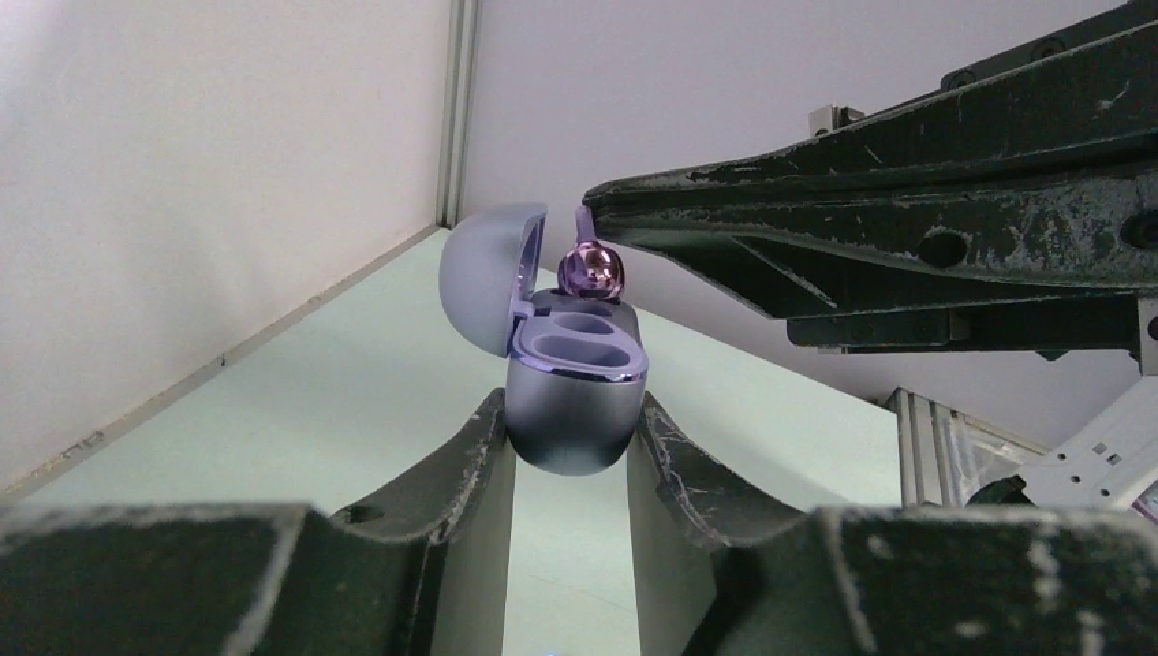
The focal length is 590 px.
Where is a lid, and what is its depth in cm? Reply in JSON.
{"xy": [488, 267], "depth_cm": 11.5}
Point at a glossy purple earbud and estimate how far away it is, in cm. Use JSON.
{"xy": [593, 279], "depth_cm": 14.1}
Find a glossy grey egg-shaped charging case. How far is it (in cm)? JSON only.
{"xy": [564, 338], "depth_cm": 11.3}
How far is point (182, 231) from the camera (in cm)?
52.7
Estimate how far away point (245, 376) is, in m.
0.598
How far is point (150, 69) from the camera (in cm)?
44.7
